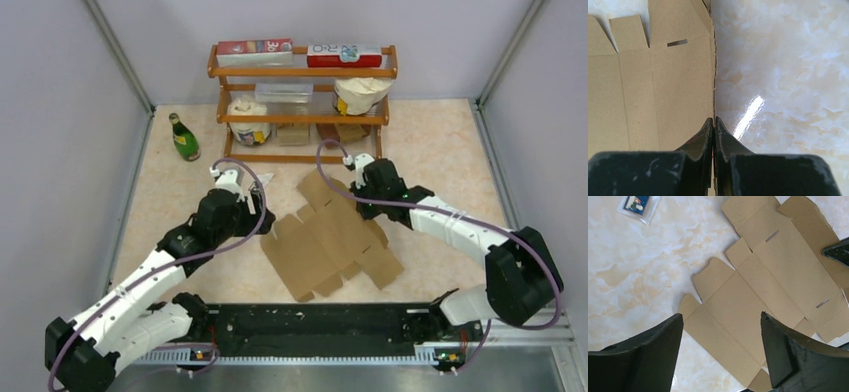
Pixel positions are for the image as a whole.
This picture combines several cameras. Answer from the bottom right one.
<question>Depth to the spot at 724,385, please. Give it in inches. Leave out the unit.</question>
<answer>11.7</answer>
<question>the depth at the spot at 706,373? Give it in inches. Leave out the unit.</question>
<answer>11.3</answer>
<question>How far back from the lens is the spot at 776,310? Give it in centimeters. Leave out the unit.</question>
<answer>33.9</answer>
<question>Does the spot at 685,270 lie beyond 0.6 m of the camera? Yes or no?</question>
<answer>No.</answer>
